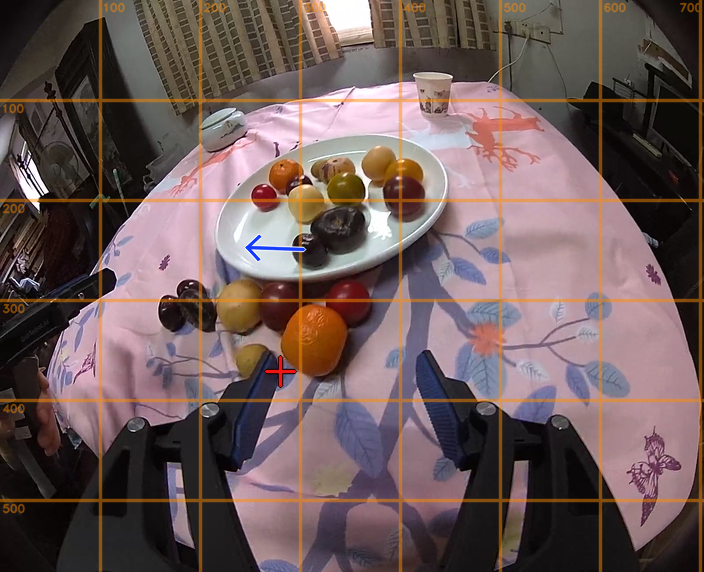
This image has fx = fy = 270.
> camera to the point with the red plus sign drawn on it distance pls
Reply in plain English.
19.2 centimeters or so.
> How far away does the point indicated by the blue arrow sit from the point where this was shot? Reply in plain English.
It's roughly 27.2 centimeters from the lens.
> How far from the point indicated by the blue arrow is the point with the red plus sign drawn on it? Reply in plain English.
Estimated: 14.4 centimeters.
